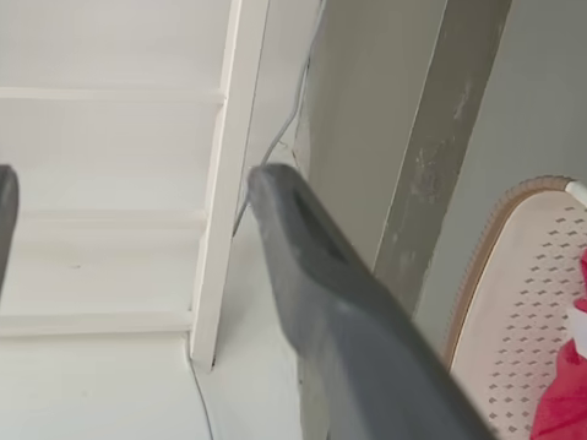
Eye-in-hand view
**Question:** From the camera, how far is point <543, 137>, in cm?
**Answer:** 68.4 centimeters

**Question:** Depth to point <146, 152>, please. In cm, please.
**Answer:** 106.2 centimeters

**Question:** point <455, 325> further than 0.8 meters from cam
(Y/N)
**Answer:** N

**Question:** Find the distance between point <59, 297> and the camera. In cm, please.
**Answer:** 96.7 centimeters

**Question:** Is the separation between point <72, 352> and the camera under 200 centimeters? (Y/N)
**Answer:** Y

